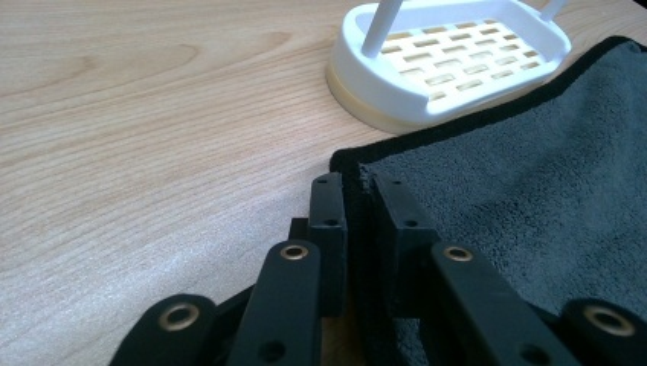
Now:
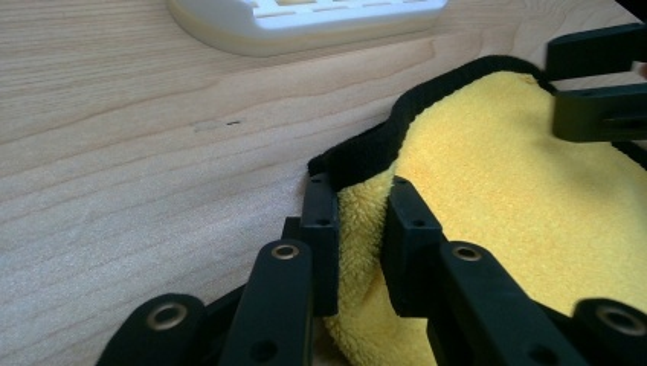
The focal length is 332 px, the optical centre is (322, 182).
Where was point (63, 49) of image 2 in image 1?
[270, 144]
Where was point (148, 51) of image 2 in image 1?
[331, 138]
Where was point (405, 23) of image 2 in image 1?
[524, 89]
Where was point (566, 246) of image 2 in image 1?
out of view
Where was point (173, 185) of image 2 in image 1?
hidden
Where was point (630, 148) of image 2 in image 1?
out of view
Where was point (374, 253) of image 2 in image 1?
moved
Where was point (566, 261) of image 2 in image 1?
out of view
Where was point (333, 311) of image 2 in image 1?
on the gripper
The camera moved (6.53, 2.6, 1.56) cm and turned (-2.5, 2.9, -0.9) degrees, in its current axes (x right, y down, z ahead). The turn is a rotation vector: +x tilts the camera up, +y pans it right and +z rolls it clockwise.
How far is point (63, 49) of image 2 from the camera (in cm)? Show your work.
In image 1: (270, 144)
Lens distortion: small
Corrected for the turn = (270, 144) rotated by (2.5, -2.9, 0.9) degrees = (253, 128)
Parallax in x = 253 − 63 = 190 px
Pixels from centre = 253 − 322 = -69 px
Depth = (focal length × move right − pixels from centre × move ahead) ÷ parallax = (332 × 6.53 − (-69) × 1.56) ÷ 190 = (2167.96 − (-107.64)) ÷ 190 = 2275.6 ÷ 190 = 12.0 cm
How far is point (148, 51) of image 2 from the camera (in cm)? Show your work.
In image 1: (331, 138)
Lens distortion: small
Corrected for the turn = (331, 138) rotated by (2.5, -2.9, 0.9) degrees = (315, 123)
Parallax in x = 315 − 148 = 167 px
Pixels from centre = 315 − 322 = -7 px
Depth = (focal length × move right − pixels from centre × move ahead) ÷ parallax = (332 × 6.53 − (-7) × 1.56) ÷ 167 = (2167.96 − (-10.92)) ÷ 167 = 2178.88 ÷ 167 = 13.0 cm
